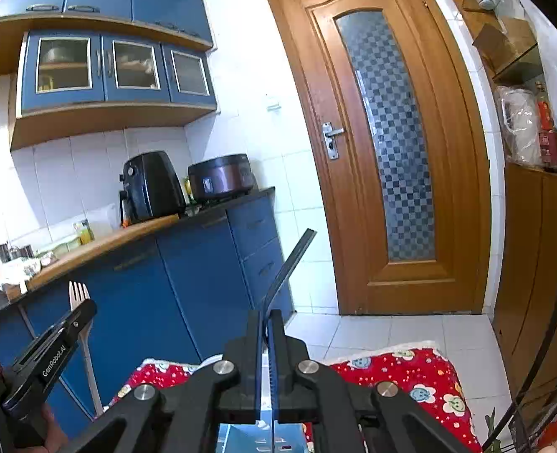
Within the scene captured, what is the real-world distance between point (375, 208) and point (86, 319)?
3.963 feet

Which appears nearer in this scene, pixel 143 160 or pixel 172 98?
pixel 143 160

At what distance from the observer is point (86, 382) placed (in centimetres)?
43.6

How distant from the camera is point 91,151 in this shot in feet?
3.151

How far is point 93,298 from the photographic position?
51.9 centimetres

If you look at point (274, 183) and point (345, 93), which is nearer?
point (345, 93)

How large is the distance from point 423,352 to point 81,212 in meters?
1.291

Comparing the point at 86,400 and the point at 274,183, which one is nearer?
the point at 86,400

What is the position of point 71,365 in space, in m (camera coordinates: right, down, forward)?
(-0.521, 0.337, 0.414)

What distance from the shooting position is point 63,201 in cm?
82.6

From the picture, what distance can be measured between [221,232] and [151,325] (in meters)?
0.473

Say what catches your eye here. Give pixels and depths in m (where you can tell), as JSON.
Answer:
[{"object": "red flowered cloth", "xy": [419, 371], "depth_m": 0.289}, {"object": "dark utensil", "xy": [290, 262]}, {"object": "pale fork", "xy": [79, 296], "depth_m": 0.199}]

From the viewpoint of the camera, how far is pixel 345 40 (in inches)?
38.84

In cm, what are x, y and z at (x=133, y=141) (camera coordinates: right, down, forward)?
(-77.8, -48.3, 118.5)

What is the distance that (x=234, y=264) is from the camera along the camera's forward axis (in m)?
1.084

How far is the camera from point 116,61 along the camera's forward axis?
77.2 cm

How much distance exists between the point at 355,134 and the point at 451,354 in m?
1.119

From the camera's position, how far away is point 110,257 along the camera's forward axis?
582 mm
